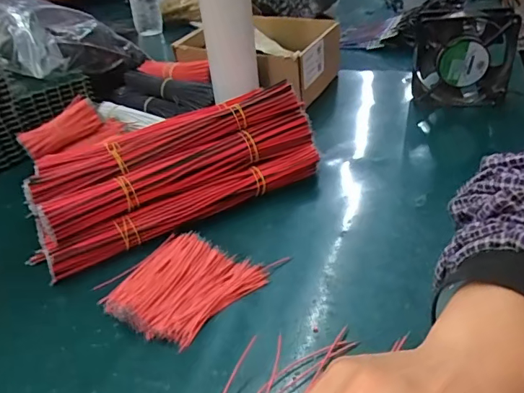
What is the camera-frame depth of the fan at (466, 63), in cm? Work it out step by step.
Edges: (414, 53), (516, 53)
Physical size across the line of sight ~ 13.6 cm
Size in the image = 516 - 414 = 102 px
Focal length ~ 470 px
Distance from the camera = focal length * physical size / size in the image = 470 * 13.6 / 102 = 62.7 cm
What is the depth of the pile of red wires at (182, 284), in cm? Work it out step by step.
Edges: (99, 303), (288, 258)
Physical size across the line of sight ~ 16.5 cm
Size in the image = sqrt((288 - 99)**2 + (303 - 258)**2) = 194 px
Distance from the camera = focal length * physical size / size in the image = 470 * 16.5 / 194 = 40.0 cm
